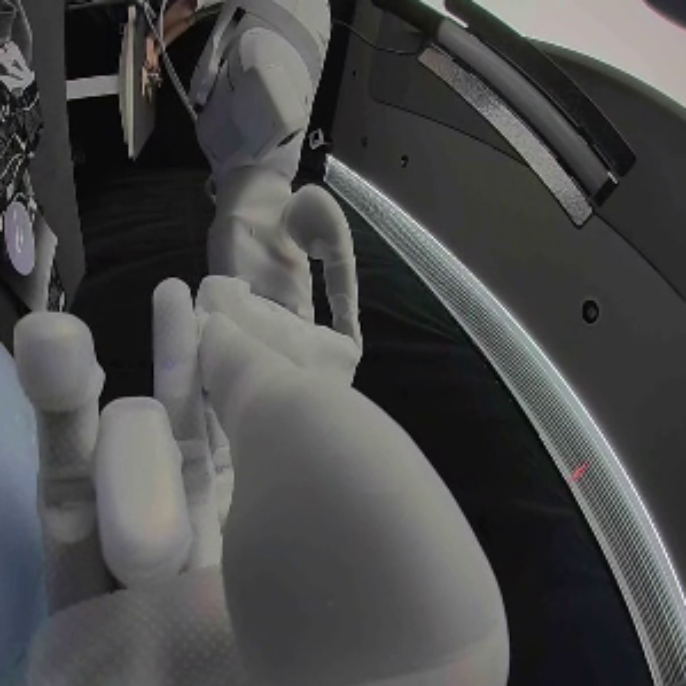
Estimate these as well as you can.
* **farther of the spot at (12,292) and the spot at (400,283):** The spot at (400,283)
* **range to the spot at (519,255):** 4.6 feet
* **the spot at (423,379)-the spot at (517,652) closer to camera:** The spot at (517,652)
